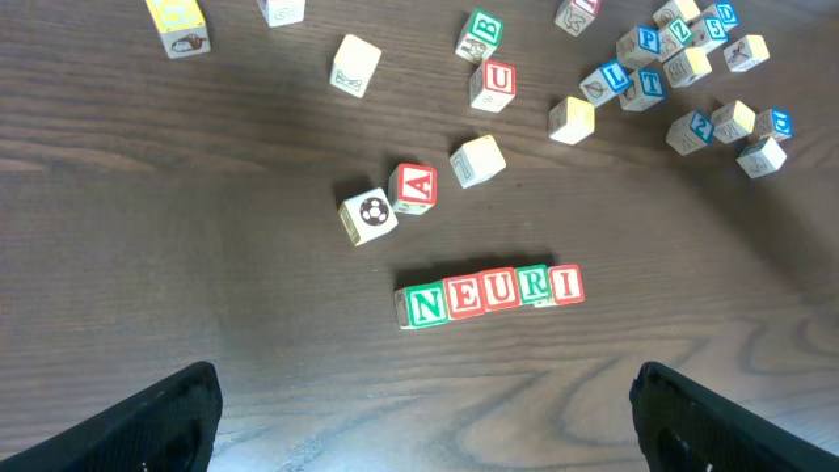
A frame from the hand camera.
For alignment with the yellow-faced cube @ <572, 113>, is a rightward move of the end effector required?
Yes
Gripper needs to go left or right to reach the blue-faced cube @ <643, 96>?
Right
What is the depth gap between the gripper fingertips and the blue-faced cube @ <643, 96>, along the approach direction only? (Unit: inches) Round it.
15 inches
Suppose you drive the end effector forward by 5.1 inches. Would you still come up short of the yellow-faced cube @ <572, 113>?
Yes
